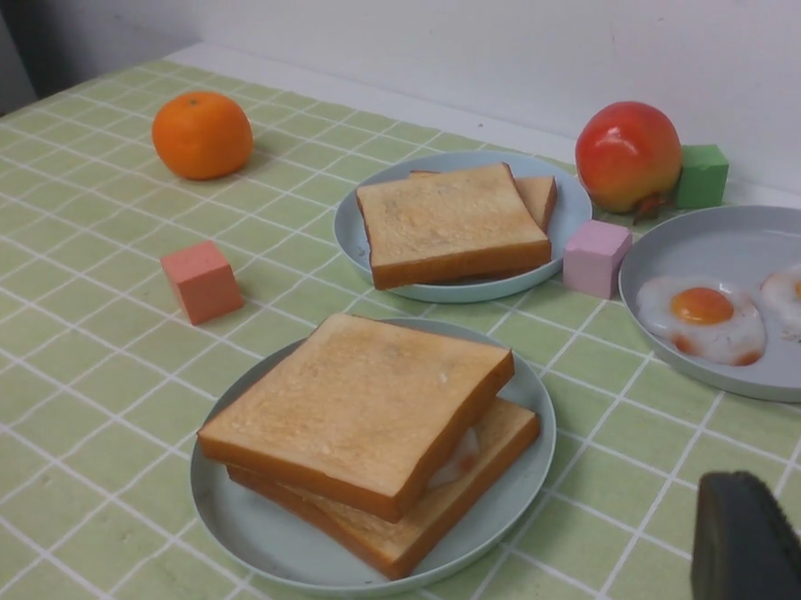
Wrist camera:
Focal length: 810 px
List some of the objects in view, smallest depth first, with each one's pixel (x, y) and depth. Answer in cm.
fried egg: [464, 457], 40.0 cm
toasted bread slice: [362, 415], 40.2 cm
gray plate: [263, 536], 40.2 cm
toasted bread slice: [507, 429], 42.4 cm
fried egg: [708, 318], 50.2 cm
pink cube: [593, 255], 52.0 cm
red cube: [200, 276], 52.7 cm
toasted bread slice: [470, 222], 55.4 cm
red apple: [628, 156], 56.6 cm
green cube: [702, 182], 60.4 cm
toasted bread slice: [539, 195], 60.4 cm
gray plate: [573, 207], 61.0 cm
orange fruit: [200, 135], 66.2 cm

